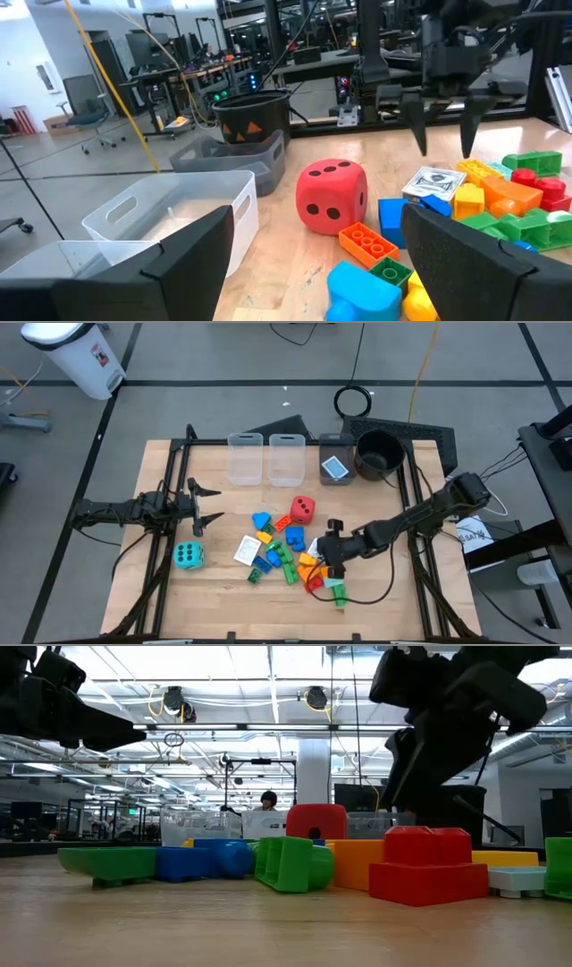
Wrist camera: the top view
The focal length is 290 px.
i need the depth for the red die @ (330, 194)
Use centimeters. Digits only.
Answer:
35
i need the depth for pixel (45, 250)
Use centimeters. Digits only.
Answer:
31
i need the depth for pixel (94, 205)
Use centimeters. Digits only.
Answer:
253
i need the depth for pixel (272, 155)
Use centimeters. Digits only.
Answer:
51
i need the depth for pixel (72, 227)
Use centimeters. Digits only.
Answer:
222
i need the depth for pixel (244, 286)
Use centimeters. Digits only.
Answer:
32
